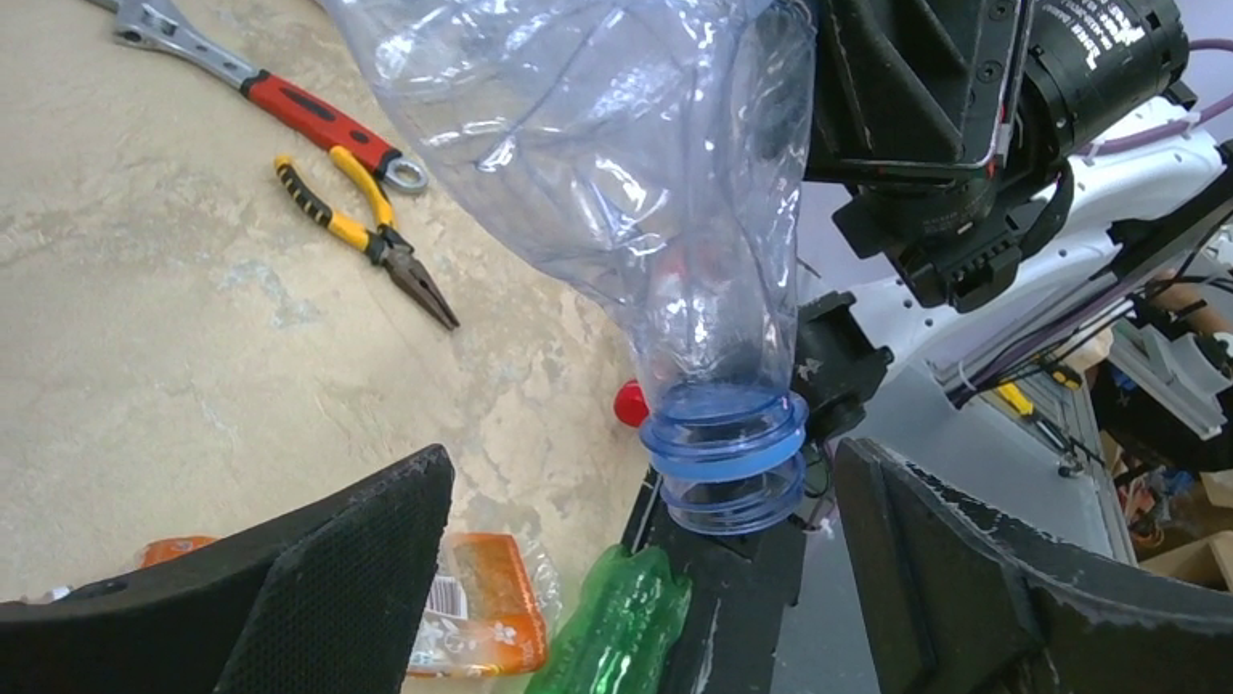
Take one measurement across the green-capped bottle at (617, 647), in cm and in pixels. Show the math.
Real span ≈ 5.4 cm
Edge pixels: (568, 621), (661, 672)
Span in pixels = √((661 − 568)² + (672 − 621)²) = 106 px
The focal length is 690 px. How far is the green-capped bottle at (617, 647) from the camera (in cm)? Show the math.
Depth = focal length × real span ÷ span in pixels = 690 × 5.4 ÷ 106 = 35.2 cm
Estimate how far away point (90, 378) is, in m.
0.336
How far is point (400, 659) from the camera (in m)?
0.117
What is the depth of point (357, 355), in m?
0.424
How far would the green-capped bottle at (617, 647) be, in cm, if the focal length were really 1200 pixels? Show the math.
Depth = focal length × real span ÷ span in pixels = 1200 × 5.4 ÷ 106 = 61.1 cm
